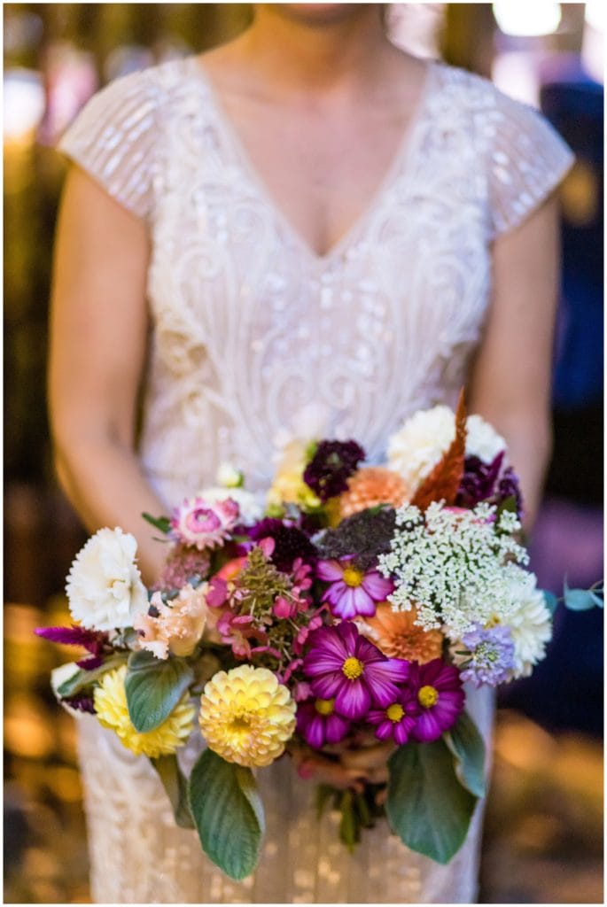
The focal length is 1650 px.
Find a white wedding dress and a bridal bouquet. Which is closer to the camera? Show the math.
White wedding dress: at (263, 381), depth ~ 153.1 cm
Bridal bouquet: at (318, 636), depth ~ 117.7 cm
Depths: 117.7 < 153.1
Closer: bridal bouquet
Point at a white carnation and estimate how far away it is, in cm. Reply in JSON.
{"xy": [438, 442], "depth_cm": 130.6}
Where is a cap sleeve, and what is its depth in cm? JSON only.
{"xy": [119, 140], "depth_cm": 153.0}
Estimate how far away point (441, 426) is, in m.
1.315
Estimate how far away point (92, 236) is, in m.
1.514
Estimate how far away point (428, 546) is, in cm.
117.6
